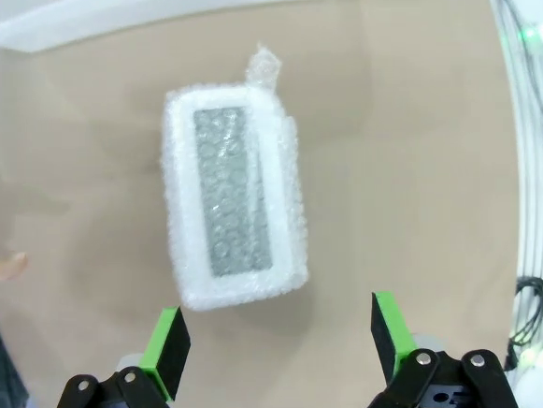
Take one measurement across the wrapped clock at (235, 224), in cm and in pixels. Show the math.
Real size ≈ 14.4 cm
Edge pixels: (221, 85), (244, 302)
Size in the image = √((244 - 221)² + (302 - 85)²) = 218 px
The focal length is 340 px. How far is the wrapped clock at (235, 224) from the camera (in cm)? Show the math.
Depth = focal length · real size / size in the image = 340 · 14.4 / 218 = 22.5 cm
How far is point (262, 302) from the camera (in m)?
0.29
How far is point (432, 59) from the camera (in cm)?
27.9
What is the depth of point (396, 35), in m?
0.27
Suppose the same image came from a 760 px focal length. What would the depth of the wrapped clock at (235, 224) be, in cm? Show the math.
Depth = focal length · real size / size in the image = 760 · 14.4 / 218 = 50.2 cm
